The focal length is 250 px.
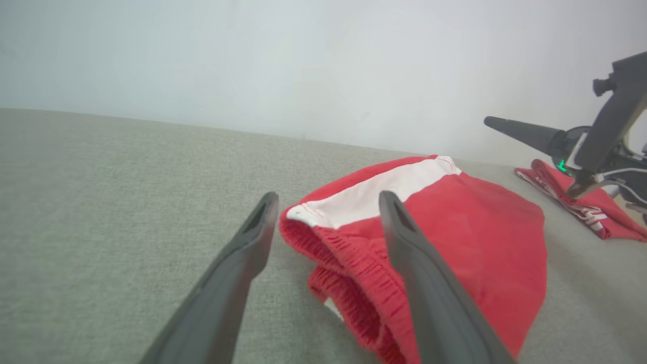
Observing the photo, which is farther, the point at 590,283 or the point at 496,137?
the point at 496,137

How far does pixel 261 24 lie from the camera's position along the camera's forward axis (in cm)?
41.6

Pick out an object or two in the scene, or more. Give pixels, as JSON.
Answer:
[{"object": "garment", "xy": [484, 228]}]

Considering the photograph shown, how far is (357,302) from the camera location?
0.138 m

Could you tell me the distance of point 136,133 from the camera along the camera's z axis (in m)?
0.248

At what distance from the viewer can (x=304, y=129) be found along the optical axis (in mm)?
543

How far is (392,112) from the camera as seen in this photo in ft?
1.857

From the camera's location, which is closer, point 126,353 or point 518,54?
point 126,353

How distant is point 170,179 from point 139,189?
2.3 cm

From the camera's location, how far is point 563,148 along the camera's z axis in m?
0.233

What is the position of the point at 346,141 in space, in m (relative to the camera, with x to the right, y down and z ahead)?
(0.055, -0.094, 0.581)

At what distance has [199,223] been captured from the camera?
175 mm

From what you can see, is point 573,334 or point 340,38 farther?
point 340,38

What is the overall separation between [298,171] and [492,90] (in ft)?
1.887

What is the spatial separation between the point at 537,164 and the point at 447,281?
53.2 centimetres

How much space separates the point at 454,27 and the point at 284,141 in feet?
1.418

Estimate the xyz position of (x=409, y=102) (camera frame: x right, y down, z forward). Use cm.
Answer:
(19.4, -17.9, 55.9)

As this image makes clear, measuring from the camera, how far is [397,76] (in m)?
0.519
